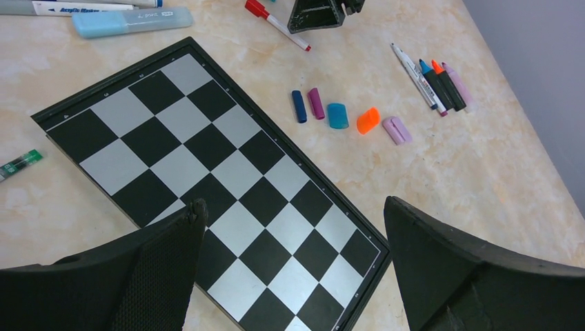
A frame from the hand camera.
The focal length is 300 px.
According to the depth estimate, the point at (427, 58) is 0.535 metres from the camera.
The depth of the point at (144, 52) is 0.324 metres.
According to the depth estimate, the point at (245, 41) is 0.384 metres from the camera.
